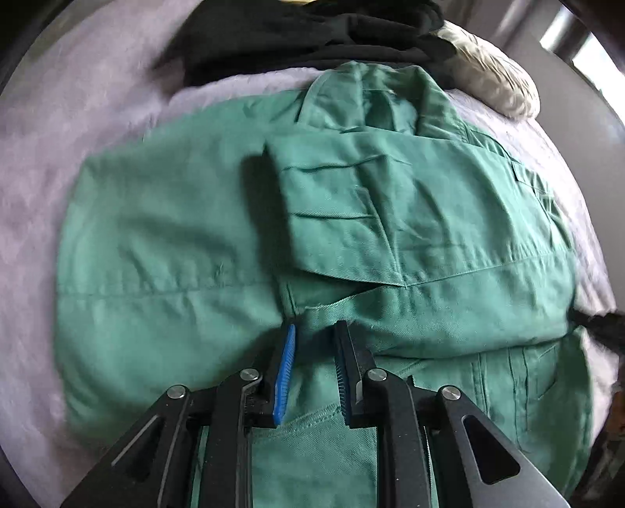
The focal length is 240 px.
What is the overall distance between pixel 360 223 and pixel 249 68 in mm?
247

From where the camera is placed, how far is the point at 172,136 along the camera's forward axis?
15.1 cm

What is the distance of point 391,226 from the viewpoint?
0.486ft

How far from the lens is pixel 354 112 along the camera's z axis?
0.184 meters

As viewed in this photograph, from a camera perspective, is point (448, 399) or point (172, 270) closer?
point (448, 399)

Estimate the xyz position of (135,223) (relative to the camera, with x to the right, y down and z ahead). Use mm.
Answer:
(-123, -30, 133)

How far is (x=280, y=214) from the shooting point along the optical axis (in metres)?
0.147

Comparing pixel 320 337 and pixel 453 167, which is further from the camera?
pixel 453 167

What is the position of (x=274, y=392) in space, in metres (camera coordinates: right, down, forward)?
(-0.013, 0.043, 0.073)

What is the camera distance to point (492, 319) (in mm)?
141

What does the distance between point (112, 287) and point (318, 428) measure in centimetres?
15.6

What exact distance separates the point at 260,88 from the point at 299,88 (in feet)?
0.130

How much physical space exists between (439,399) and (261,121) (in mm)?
210

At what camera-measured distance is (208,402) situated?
0.067m

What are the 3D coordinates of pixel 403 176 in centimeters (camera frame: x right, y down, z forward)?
(6.7, -6.6, 16.1)

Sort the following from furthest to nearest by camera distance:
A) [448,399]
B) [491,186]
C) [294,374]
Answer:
1. [491,186]
2. [294,374]
3. [448,399]

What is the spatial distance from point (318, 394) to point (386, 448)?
7.3 cm

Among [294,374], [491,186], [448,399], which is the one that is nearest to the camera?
[448,399]

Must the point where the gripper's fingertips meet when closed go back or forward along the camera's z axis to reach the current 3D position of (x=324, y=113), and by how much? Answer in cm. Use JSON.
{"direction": "forward", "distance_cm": 4.9}

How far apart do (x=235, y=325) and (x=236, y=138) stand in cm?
13.3

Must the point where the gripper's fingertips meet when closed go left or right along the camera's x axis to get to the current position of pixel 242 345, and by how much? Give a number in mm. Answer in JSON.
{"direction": "left", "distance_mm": 38}

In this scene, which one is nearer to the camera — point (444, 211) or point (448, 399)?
point (448, 399)

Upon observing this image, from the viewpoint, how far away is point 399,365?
0.434ft

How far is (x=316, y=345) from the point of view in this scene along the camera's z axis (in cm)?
12.2

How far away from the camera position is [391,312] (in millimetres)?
131

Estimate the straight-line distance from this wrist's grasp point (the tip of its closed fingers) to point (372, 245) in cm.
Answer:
6.1

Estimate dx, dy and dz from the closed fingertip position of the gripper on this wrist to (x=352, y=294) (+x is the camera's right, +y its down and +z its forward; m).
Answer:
(0.023, -0.019, 0.006)
